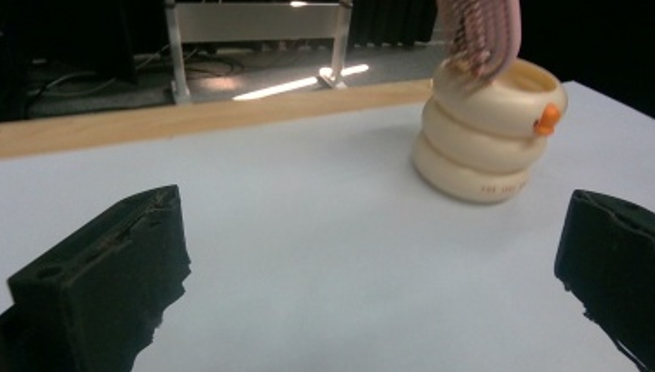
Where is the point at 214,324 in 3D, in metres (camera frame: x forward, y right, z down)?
(0.207, -0.062, 0.076)

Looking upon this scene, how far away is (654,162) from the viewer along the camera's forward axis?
41.3cm

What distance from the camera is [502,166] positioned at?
0.946 ft

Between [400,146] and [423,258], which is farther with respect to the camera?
[400,146]

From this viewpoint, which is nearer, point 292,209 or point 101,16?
point 292,209

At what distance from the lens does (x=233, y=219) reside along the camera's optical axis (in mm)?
272

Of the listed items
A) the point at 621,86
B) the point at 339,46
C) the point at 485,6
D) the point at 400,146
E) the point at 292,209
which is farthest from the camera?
the point at 339,46

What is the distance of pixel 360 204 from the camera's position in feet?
0.989

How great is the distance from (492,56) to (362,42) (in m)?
2.300

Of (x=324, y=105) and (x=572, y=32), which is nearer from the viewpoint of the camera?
(x=324, y=105)

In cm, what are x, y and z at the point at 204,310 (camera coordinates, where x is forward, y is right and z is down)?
(21.3, -6.9, 7.0)

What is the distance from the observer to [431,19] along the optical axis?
2.453m

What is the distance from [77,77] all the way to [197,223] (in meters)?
1.824

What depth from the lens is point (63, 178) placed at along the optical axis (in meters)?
0.285

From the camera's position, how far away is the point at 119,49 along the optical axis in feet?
4.661

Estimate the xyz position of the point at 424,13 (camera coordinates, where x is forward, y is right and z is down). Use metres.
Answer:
(2.391, 0.622, -1.103)

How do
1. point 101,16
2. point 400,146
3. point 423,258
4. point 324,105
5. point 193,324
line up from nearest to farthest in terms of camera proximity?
point 193,324
point 423,258
point 400,146
point 324,105
point 101,16

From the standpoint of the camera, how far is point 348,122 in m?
0.401

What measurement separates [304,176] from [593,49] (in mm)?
950

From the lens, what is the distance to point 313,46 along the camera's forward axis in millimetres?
2291

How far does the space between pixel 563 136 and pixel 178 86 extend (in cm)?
153.0

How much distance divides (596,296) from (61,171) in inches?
13.35

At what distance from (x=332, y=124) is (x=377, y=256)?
179 mm
